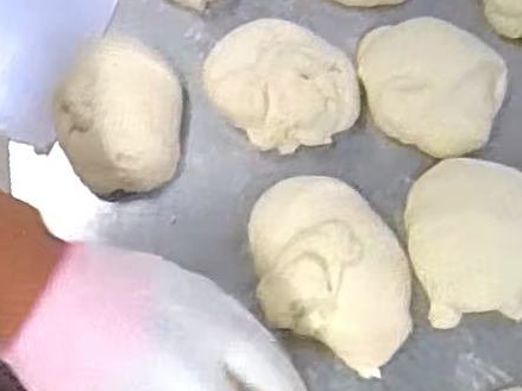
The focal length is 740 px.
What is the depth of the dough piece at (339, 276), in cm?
49.9
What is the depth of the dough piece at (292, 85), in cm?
55.4
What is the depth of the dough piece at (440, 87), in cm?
55.1
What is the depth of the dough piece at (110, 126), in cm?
55.6
